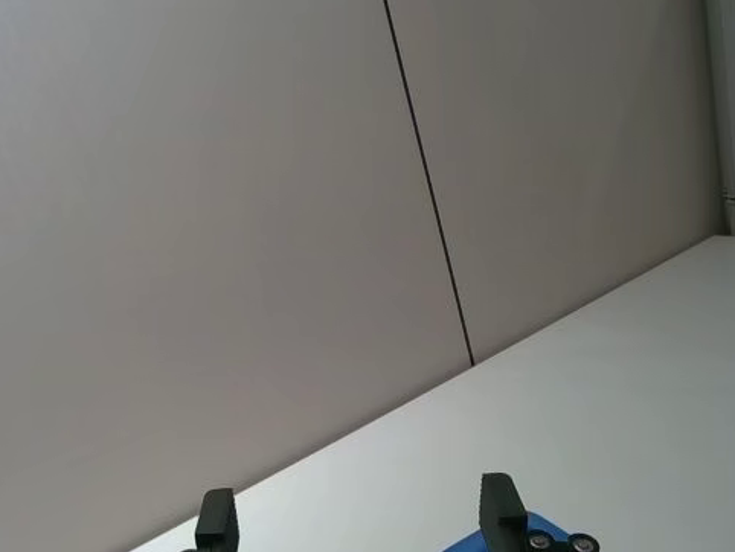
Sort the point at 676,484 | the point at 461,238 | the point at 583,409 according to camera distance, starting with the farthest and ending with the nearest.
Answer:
the point at 461,238 → the point at 583,409 → the point at 676,484

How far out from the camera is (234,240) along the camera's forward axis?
0.508 m

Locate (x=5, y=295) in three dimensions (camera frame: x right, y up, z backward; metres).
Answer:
(-0.267, -0.014, -0.422)

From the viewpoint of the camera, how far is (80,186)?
44.4 centimetres

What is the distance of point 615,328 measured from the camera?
2.128 ft

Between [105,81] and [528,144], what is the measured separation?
1.380 feet

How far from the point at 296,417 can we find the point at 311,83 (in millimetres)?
301

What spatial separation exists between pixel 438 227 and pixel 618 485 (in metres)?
0.289

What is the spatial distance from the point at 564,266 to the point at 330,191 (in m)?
0.305

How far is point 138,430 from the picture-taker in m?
0.474

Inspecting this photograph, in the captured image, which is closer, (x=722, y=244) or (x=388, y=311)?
(x=388, y=311)

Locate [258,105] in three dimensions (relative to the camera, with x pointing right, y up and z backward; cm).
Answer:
(-9.3, 14.4, -50.9)

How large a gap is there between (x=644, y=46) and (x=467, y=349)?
1.323 ft

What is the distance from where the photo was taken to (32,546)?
1.430 ft

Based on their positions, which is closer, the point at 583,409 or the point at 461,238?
the point at 583,409

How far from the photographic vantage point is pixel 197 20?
47.8cm

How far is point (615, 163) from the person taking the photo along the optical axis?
28.13 inches

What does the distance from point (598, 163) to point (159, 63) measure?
48.7 cm

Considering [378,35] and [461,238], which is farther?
[461,238]

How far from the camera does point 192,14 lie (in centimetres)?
47.6

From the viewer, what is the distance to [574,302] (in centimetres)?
71.4

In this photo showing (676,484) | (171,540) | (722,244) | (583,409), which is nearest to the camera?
(676,484)

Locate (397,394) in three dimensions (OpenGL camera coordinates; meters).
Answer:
(0.029, -0.120, -0.607)
